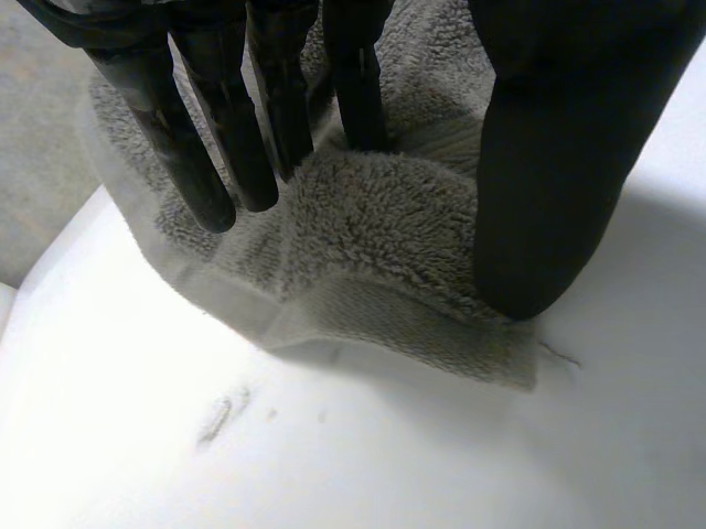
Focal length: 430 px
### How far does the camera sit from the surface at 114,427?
Maybe 199 mm.

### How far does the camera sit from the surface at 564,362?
Maybe 100 mm.

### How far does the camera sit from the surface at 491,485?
Maybe 94 mm.

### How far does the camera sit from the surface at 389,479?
Maybe 106 mm.

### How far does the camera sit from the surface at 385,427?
Maybe 113 mm.

